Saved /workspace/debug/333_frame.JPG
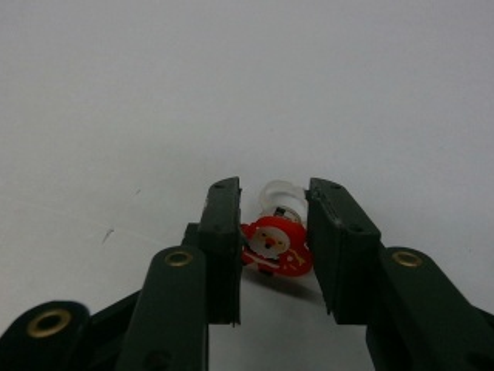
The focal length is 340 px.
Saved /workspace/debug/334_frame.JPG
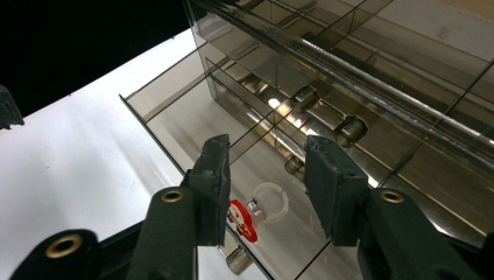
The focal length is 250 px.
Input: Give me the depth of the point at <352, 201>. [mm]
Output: 62 millimeters
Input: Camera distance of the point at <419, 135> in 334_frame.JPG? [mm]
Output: 86 millimeters
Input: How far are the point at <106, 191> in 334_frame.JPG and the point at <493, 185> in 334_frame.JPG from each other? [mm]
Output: 225 millimeters
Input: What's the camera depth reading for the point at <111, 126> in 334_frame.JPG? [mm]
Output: 236 millimeters
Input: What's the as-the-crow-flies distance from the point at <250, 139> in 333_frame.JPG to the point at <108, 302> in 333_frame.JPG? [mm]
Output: 79 millimeters
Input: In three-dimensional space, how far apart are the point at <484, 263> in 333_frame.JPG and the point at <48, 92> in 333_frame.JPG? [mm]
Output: 189 millimeters
